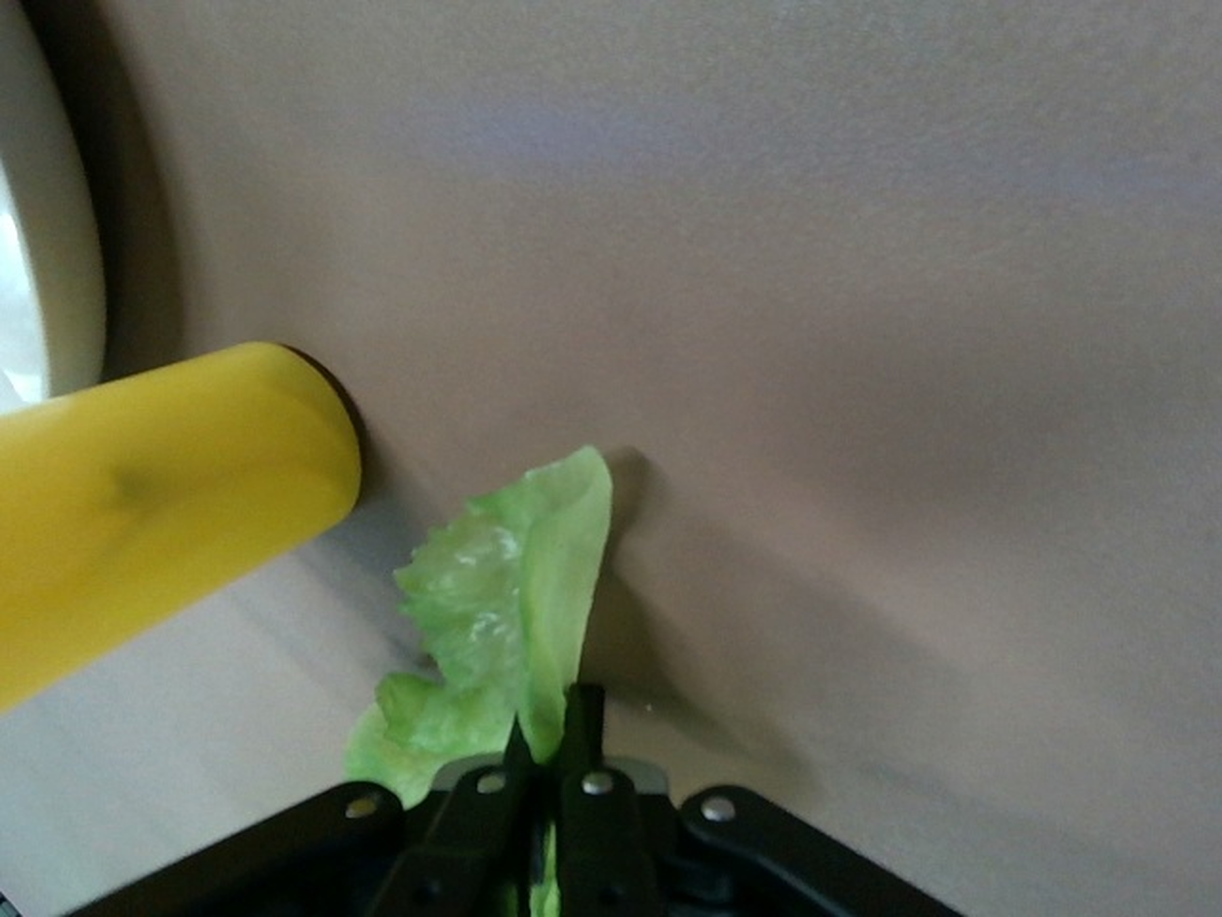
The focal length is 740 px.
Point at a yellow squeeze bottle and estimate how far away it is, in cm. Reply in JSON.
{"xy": [149, 486], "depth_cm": 13.0}
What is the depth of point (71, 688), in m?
0.35
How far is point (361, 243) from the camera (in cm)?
14.6
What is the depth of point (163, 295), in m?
0.19
